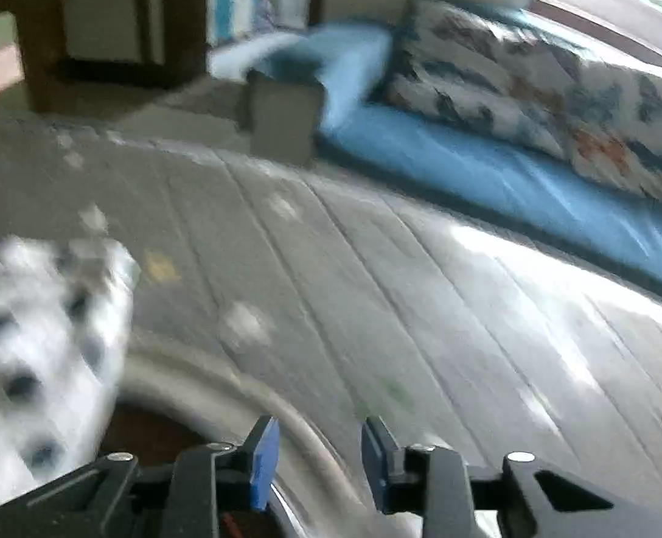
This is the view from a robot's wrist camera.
**Question:** Quick one: how much further out is the point at <412, 297> than the dotted garment at <13, 358>?
**Answer:** 86 mm

**Question:** Quick one: how much further out is the point at <558, 20> than the point at <296, 142>?
**Answer:** 346 mm

**Question:** Quick one: how much further out is the point at <80, 34> than the point at <123, 476>?
**Answer:** 1929 mm

**Question:** Quick one: how much further out is the point at <11, 101> than the point at <21, 249>?
**Answer:** 1859 mm

**Question:** what's the real distance the dotted garment at <13, 358> to the point at <296, 142>
**Answer:** 984 mm

**Question:** Distance of the point at <558, 20> relative to the point at <21, 249>?
**Answer:** 1921 mm

